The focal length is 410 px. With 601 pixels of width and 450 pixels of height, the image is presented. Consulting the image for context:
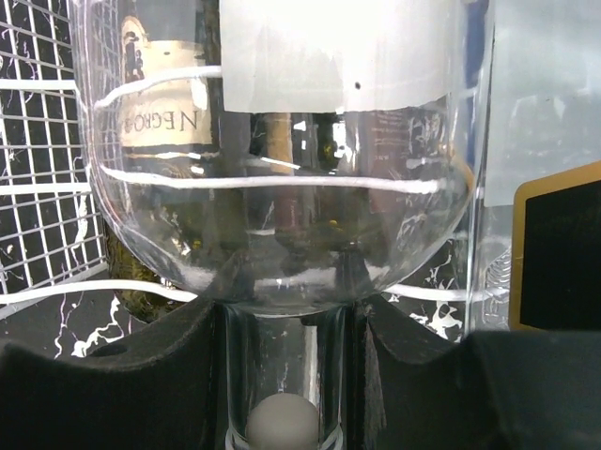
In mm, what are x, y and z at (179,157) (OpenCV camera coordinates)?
(-27, -15, 94)

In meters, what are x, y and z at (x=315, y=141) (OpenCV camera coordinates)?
(0.003, -0.018, 0.089)

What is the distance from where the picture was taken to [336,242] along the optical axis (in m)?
0.094

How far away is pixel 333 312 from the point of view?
11.2 centimetres

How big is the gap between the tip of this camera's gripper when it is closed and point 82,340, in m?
0.238

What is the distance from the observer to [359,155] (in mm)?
91

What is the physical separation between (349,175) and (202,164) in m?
0.033

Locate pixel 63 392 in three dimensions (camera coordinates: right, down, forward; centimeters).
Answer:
(-2.6, 1.8, 4.4)

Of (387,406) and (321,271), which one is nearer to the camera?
(387,406)

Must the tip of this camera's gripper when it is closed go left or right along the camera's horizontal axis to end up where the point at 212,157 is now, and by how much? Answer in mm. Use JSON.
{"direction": "left", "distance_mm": 17}

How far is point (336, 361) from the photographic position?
11.6 centimetres

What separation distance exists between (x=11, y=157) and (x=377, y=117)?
29.7 centimetres

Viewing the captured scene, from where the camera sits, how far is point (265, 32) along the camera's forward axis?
0.085 meters

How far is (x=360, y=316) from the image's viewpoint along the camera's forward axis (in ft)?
0.321

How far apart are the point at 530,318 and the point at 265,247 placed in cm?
7.0

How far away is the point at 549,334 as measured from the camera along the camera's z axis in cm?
3.4

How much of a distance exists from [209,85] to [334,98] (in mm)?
27

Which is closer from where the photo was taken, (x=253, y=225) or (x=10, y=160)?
(x=253, y=225)

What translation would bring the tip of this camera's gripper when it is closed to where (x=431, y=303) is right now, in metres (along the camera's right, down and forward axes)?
(0.089, 0.032, 0.115)

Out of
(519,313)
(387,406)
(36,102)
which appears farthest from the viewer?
(36,102)

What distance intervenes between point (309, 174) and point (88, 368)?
0.059 meters

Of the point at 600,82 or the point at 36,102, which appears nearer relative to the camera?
the point at 600,82

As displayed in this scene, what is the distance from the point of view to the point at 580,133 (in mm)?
87

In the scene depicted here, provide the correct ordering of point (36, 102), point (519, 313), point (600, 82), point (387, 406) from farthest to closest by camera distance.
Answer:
point (36, 102)
point (519, 313)
point (600, 82)
point (387, 406)

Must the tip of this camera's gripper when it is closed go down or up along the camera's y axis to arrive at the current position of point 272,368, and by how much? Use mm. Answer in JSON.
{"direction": "down", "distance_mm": 20}

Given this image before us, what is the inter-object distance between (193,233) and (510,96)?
0.295 feet

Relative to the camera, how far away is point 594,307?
0.085 metres
